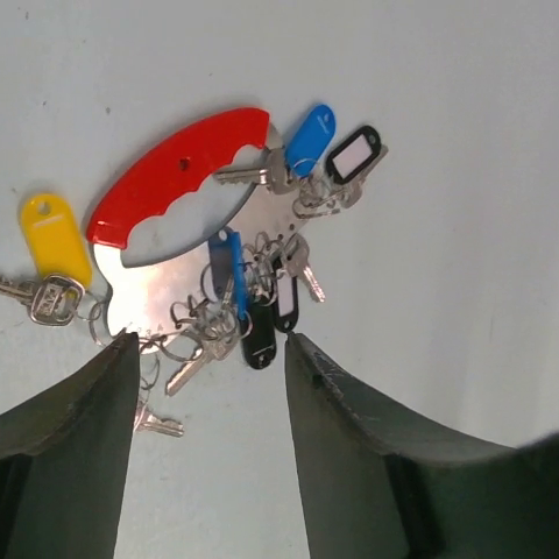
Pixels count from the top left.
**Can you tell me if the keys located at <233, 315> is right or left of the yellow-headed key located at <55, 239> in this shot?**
right

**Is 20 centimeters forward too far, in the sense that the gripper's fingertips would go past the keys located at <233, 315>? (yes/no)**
Yes.

